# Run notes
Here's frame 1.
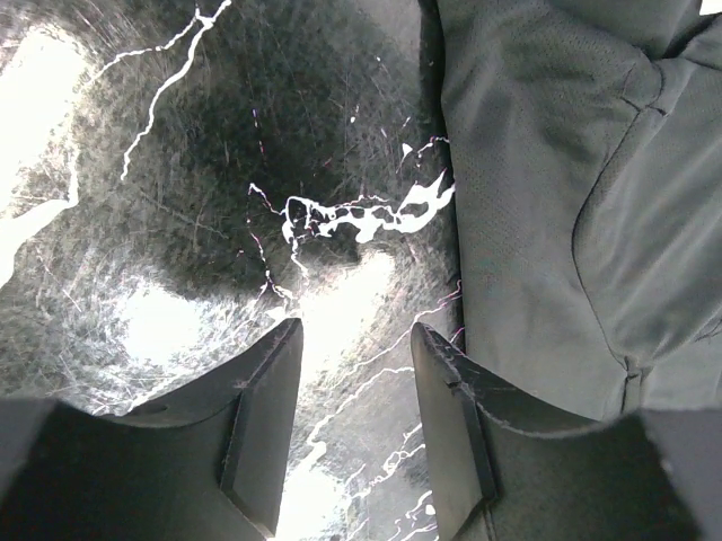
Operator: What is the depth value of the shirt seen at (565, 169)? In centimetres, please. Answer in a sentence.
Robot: In this image, the depth of the shirt seen at (565, 169) is roughly 18.1 cm.
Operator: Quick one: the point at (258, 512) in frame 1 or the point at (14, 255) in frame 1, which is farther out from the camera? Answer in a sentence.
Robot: Between the point at (14, 255) in frame 1 and the point at (258, 512) in frame 1, the more distant from the lens is the point at (14, 255) in frame 1.
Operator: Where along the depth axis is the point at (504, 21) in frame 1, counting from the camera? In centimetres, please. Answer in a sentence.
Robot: The z-distance from the camera to the point at (504, 21) in frame 1 is 14.2 cm.
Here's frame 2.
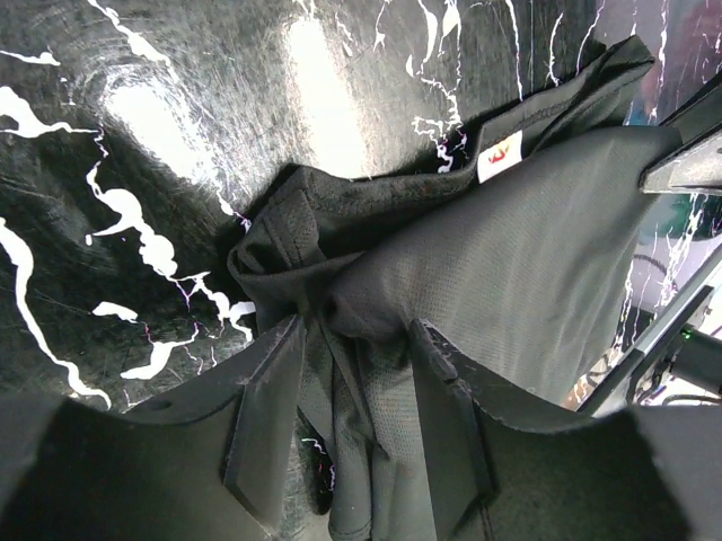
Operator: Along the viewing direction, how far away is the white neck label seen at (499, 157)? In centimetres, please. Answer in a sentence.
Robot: The range from the camera to the white neck label seen at (499, 157) is 19.9 cm.
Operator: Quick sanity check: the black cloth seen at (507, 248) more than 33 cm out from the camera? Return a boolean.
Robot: False
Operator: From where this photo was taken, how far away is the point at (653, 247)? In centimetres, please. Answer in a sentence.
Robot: Seen from the camera, the point at (653, 247) lies at a depth of 38.2 cm.
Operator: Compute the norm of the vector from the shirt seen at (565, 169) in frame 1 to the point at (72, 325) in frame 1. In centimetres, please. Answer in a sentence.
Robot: A straight line from the shirt seen at (565, 169) in frame 1 to the point at (72, 325) in frame 1 would be 19.1 cm long.
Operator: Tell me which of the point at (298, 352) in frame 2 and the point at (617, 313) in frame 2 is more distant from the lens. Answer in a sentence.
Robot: Of the pair the point at (298, 352) in frame 2 and the point at (617, 313) in frame 2, the one farther out is the point at (617, 313) in frame 2.
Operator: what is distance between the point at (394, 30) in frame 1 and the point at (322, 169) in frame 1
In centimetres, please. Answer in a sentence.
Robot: The point at (394, 30) in frame 1 and the point at (322, 169) in frame 1 sit about 4.7 cm from each other.
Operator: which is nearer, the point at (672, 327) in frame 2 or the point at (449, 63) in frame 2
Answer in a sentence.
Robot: Between the point at (672, 327) in frame 2 and the point at (449, 63) in frame 2, the one closer to the camera is the point at (449, 63) in frame 2.
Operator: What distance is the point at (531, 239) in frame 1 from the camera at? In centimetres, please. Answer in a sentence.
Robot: The camera depth at the point at (531, 239) in frame 1 is 19.3 cm.
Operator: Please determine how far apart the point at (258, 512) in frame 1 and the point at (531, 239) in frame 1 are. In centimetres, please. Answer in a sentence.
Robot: The estimated distance from the point at (531, 239) in frame 1 to the point at (258, 512) in frame 1 is 15.4 cm.
